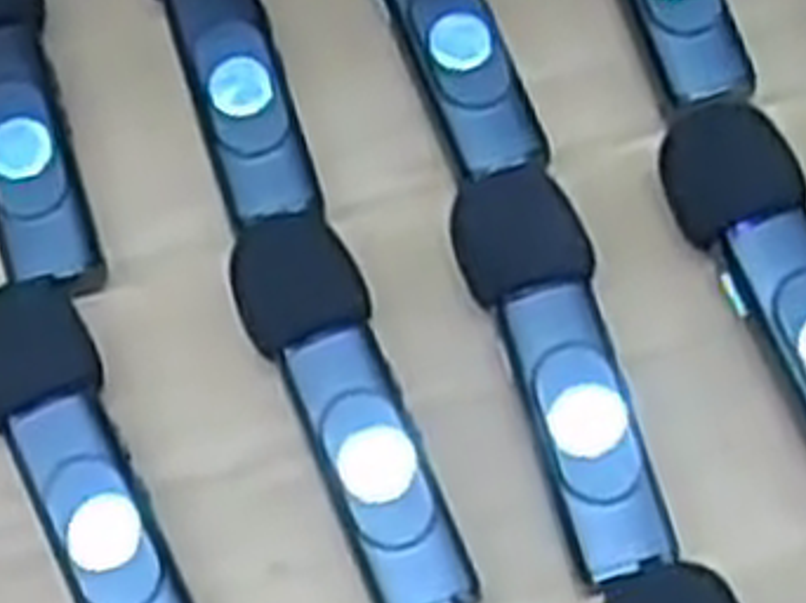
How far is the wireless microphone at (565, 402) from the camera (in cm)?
27.8
